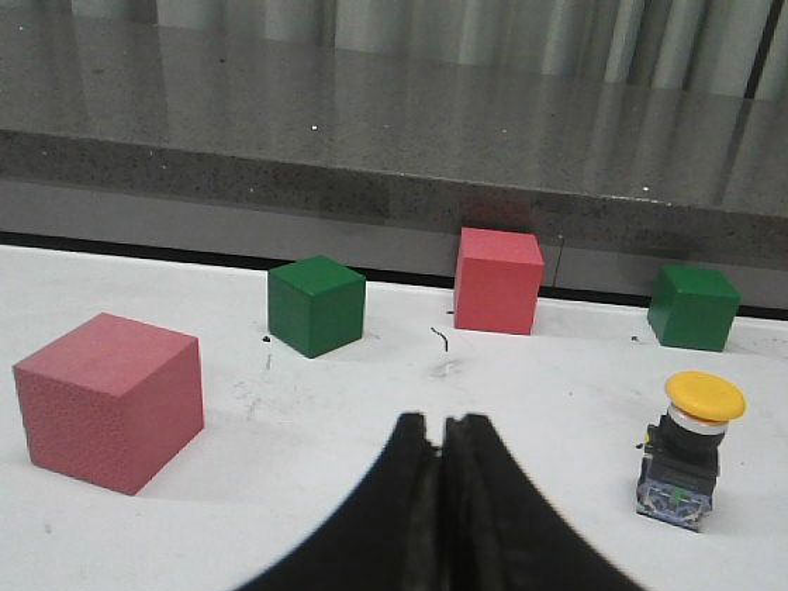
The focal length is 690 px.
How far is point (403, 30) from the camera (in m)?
1.089
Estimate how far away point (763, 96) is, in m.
1.128
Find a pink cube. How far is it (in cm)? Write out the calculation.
Position in the image: (110, 400)
Edge pixels: (15, 375), (202, 426)
Span in pixels = sqrt((202 - 15)^2 + (426 - 375)^2) = 194 px
Physical span ≈ 9.4 cm
Depth = focal length * physical span / span in pixels = 690 * 9.4 / 194 = 33.4 cm
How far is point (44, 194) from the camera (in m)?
0.554
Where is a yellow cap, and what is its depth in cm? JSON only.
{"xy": [708, 397], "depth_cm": 33.8}
